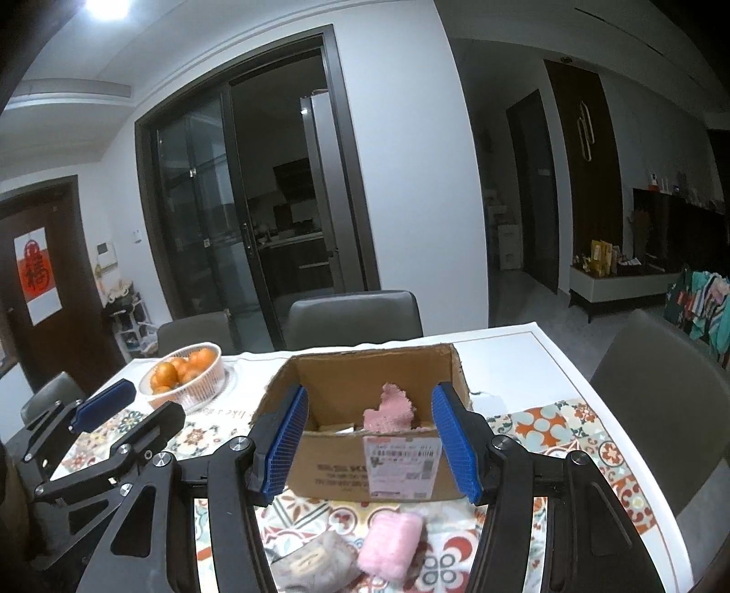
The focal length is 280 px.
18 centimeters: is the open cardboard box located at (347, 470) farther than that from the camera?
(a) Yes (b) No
(a) Yes
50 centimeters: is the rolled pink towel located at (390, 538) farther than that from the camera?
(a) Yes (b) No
(b) No
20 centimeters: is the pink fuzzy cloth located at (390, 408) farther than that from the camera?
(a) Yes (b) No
(a) Yes
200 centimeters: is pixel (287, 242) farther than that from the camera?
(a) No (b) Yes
(b) Yes
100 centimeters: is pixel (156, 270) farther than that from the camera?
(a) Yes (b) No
(a) Yes
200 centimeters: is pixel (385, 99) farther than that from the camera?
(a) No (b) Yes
(a) No
